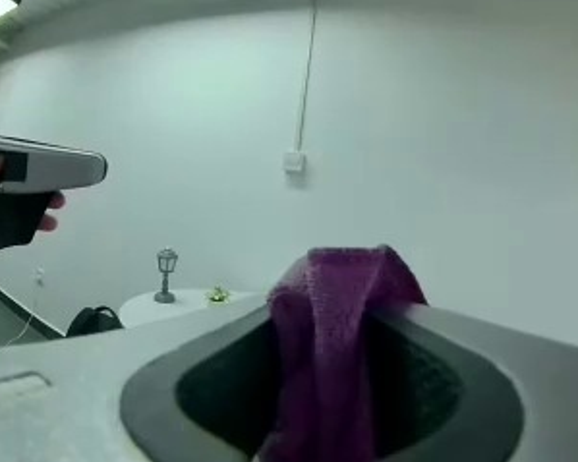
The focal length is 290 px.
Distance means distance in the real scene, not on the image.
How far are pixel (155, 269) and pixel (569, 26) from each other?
242.6 centimeters.

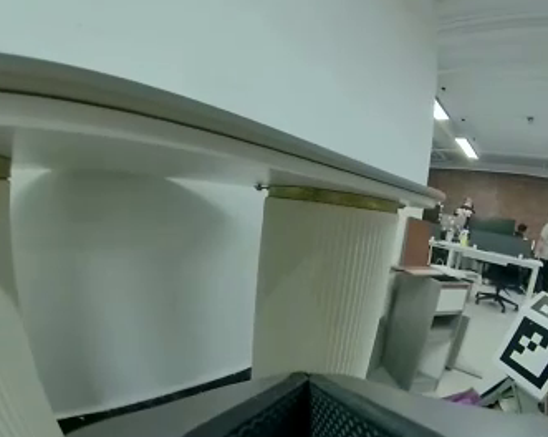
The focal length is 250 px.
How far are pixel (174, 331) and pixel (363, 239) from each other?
58.8 centimeters.

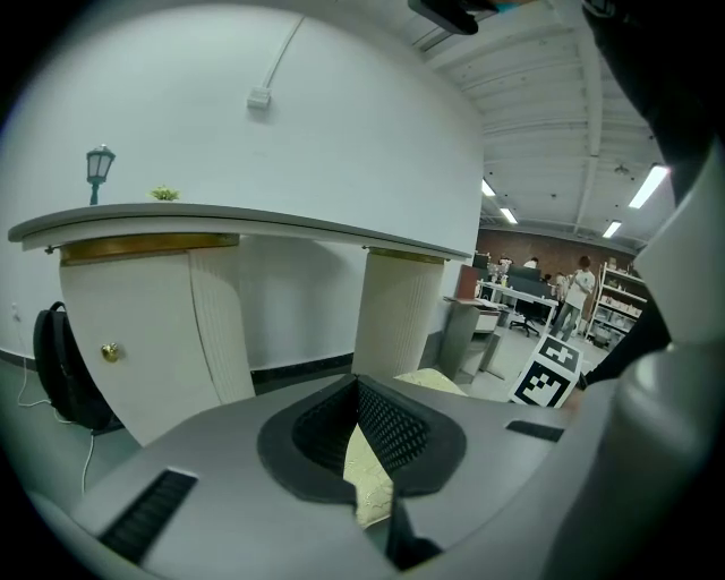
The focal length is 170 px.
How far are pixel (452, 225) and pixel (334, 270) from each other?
104.6 centimeters.

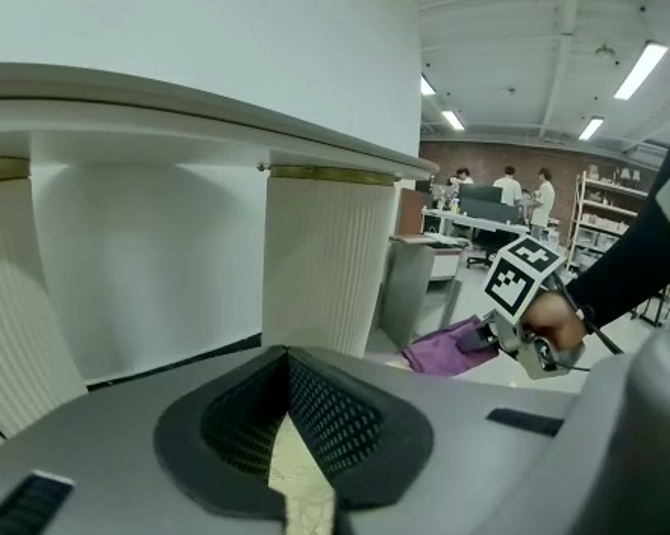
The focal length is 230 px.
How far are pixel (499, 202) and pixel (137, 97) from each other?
363.8 centimeters.

